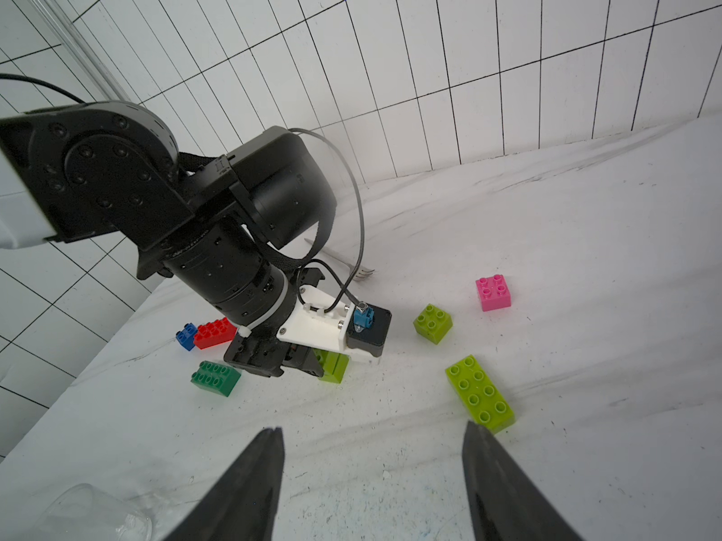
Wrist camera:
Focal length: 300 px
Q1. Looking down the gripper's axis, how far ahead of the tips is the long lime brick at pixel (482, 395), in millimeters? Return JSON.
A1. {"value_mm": 140}

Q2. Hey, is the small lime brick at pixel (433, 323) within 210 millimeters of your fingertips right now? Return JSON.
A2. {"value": false}

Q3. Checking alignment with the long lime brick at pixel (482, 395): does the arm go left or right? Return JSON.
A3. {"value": "right"}

